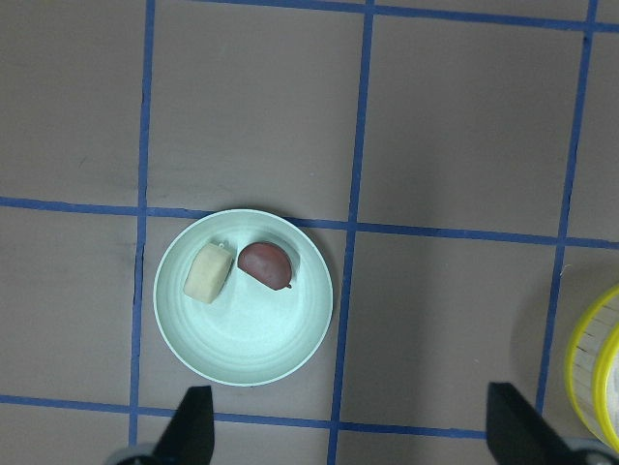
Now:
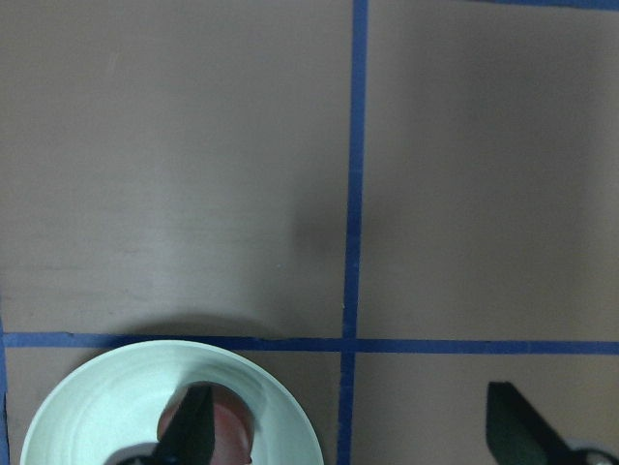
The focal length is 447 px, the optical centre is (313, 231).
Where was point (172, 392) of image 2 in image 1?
[244, 247]
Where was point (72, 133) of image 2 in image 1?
[197, 90]
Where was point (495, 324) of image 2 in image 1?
[443, 218]
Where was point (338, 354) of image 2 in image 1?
[345, 231]
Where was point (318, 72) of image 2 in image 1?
[341, 60]
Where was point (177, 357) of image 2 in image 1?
[249, 226]
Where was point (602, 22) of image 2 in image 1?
[511, 36]
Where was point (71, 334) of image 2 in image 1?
[186, 210]
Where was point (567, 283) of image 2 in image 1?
[489, 194]
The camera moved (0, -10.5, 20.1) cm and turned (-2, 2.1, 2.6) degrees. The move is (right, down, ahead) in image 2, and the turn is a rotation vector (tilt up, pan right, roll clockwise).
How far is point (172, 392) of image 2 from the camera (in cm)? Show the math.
Same point in image 1: (244, 247)
Lens distortion: small
Corrected for the turn = (244, 247) rotated by (2, -2.1, -2.6) degrees = (228, 235)
Disparity in y = 235 - 392 = -157 px
Pixels from centre = 235 - 231 = 4 px
Depth = (focal length * move down - pixels from centre * move ahead) / disparity = (447 * (-10.5) - 4 * 20.1) / (-157) = (-4693.5 - 80.4) / (-157) = -4773.9 / (-157) = 30.4 cm
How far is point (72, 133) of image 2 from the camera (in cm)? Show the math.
Same point in image 1: (197, 90)
Lens distortion: small
Corrected for the turn = (197, 90) rotated by (2, -2.1, -2.6) degrees = (171, 77)
Disparity in x = 171 - 72 = 99 px
Pixels from centre = 171 - 313 = -142 px
Depth = (focal length * move right - pixels from centre * move ahead) / disparity = (447 * 0 - (-142) * 20.1) / 99 = (0 - (-2854.2)) / 99 = 2854.2 / 99 = 28.8 cm
